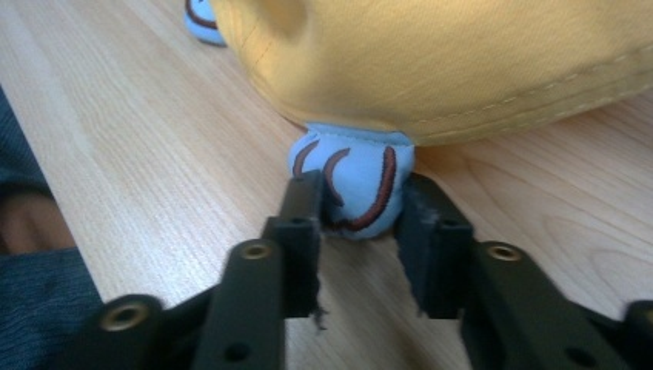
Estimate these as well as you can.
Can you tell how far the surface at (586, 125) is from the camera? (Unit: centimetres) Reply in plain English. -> Depth: 12.2 cm.
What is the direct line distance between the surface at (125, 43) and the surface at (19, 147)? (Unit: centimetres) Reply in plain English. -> Looks like 10.6 cm.
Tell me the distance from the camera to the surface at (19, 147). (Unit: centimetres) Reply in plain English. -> Its depth is about 21.1 cm.
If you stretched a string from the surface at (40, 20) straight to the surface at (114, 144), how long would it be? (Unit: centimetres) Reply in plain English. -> Best guess: 12.5 cm.
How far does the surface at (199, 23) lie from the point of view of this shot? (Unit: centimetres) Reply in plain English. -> The camera is 16.4 cm from the surface at (199, 23).
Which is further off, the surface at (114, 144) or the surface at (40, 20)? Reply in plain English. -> The surface at (40, 20) is the farther one.
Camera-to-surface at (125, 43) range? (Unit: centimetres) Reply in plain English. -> It's 18.0 cm away.
